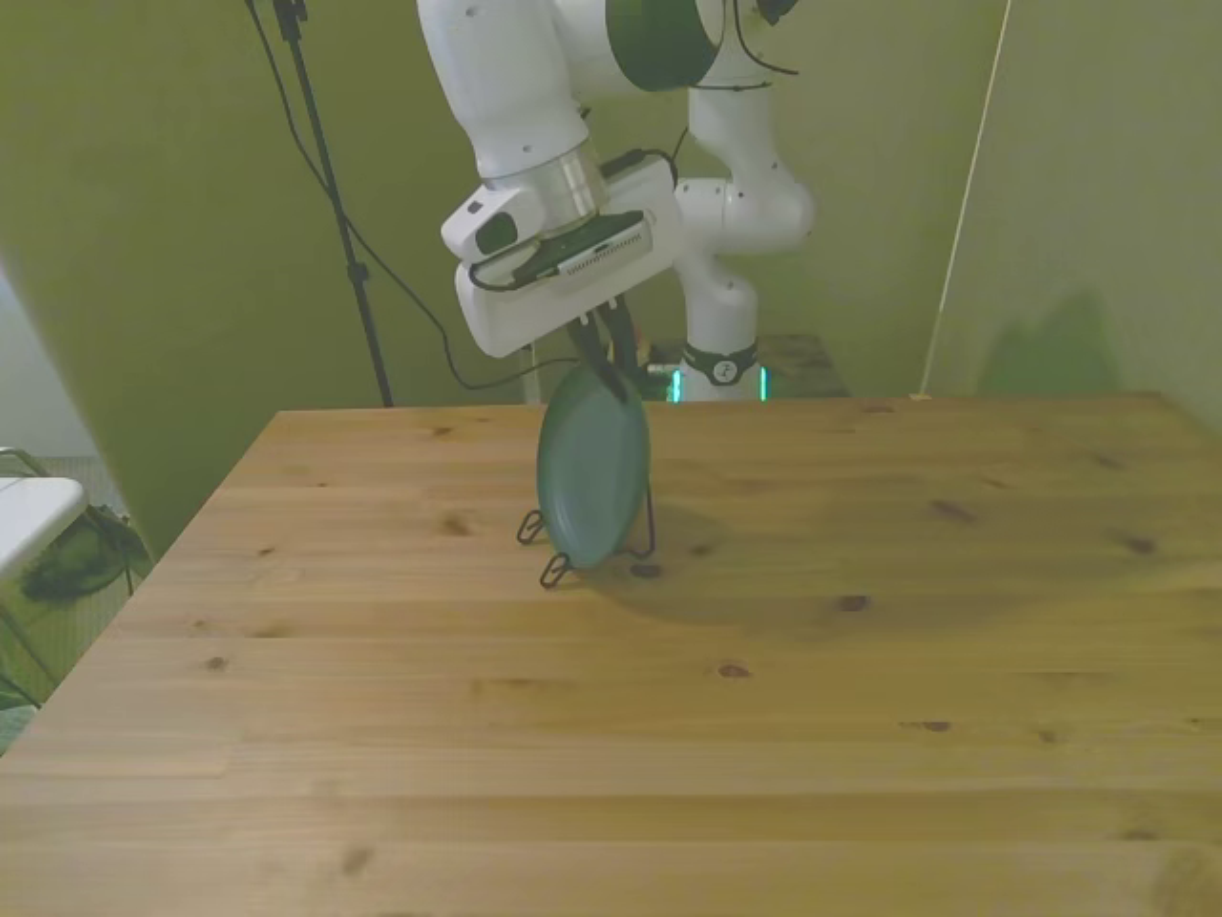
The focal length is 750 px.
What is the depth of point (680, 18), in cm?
49.4
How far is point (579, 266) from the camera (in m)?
0.59
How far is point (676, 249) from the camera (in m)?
0.62
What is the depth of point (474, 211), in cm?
54.9
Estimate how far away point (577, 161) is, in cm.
53.0
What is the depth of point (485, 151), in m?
0.52
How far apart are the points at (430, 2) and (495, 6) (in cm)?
4.3
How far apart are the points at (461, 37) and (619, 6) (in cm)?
10.9
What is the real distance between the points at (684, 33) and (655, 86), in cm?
4.7
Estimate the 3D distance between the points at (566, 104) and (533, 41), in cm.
4.7
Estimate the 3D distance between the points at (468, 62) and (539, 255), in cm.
13.9
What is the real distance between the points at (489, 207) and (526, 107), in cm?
7.3
